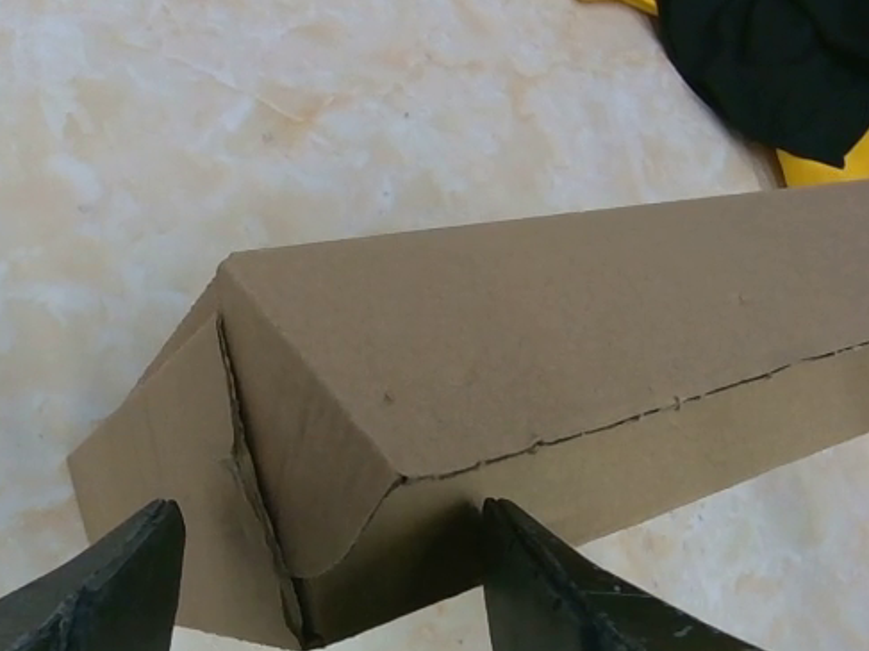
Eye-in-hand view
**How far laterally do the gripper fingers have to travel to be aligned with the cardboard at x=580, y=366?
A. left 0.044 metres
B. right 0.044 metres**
B.

